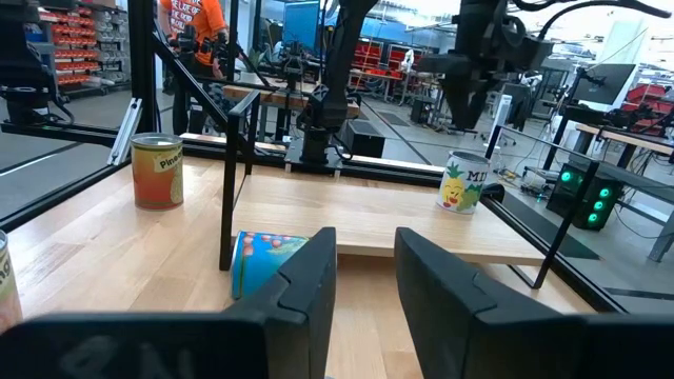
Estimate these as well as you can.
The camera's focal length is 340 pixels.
Straight-line distance, the surface at (648, 206) to the surface at (369, 81)?
Around 324.7cm, point to point.
Given 900cm, is the surface at (369, 81) nearer the camera than that?
yes
In this image, is the surface at (456, 43) over 110cm away from the camera?
no
For this image, determine the depth of the surface at (648, 206).
349.0cm.
Which is the far one, the surface at (389, 281) or the surface at (221, 324)?
Farther: the surface at (389, 281)
As seen in the photo, which lies farther from the camera: the surface at (294, 175) or the surface at (606, 175)?
My answer is the surface at (606, 175).
